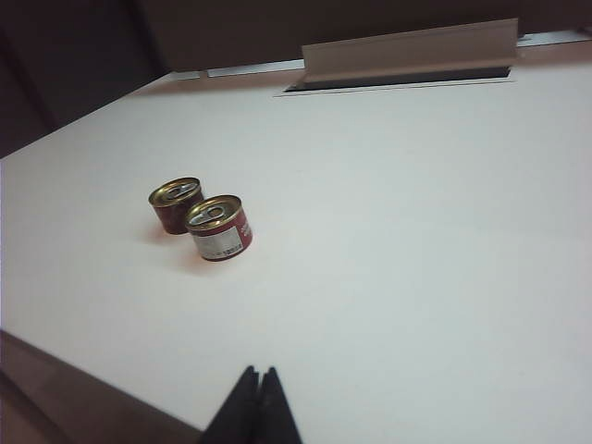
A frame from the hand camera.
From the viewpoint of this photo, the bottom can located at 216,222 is 36 centimetres away.
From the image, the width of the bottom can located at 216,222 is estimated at 5 centimetres.
